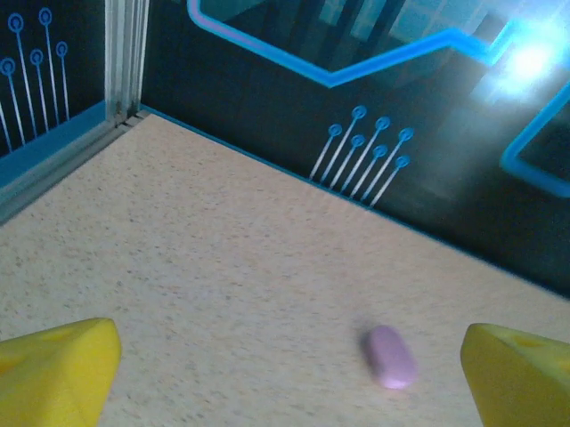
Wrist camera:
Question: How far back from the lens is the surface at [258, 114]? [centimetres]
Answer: 53.3

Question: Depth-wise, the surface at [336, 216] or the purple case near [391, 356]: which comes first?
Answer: purple case near [391, 356]

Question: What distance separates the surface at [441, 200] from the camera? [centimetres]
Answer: 54.4

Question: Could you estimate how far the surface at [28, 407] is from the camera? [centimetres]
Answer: 6.0

